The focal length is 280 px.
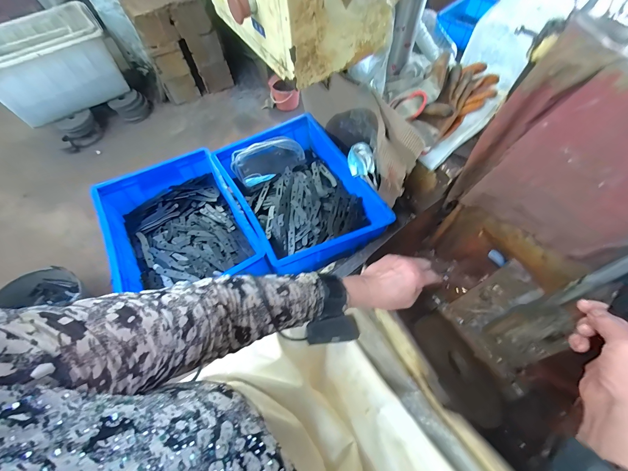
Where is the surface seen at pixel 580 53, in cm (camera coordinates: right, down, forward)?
(34.5, -23.5, 35.9)

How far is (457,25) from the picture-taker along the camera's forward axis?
0.74 meters

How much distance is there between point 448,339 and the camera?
22.20 inches

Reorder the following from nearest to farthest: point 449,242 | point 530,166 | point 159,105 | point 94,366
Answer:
point 94,366
point 530,166
point 449,242
point 159,105

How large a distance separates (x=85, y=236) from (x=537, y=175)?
2.27 metres

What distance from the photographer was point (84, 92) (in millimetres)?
1716

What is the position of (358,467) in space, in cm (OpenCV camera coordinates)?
(7.5, 39.2, 46.9)

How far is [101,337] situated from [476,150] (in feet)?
1.92

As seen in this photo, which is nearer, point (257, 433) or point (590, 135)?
point (257, 433)

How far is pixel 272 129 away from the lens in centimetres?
79.3

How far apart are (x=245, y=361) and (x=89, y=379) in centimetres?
31.5

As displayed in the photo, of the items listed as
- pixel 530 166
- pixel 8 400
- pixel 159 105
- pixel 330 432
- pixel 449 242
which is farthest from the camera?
pixel 159 105

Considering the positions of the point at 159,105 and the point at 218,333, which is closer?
the point at 218,333

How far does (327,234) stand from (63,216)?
1847 millimetres

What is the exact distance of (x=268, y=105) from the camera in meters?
2.04

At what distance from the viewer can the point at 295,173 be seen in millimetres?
809

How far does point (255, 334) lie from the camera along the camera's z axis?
1.107 ft

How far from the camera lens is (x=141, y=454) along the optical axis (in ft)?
0.57

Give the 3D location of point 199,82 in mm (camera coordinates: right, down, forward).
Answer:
(-868, -1161, 2105)

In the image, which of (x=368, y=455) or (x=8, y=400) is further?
(x=368, y=455)

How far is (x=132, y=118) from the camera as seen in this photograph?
1.87m

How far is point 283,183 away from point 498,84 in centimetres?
54.4

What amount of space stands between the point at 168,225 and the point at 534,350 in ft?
2.75
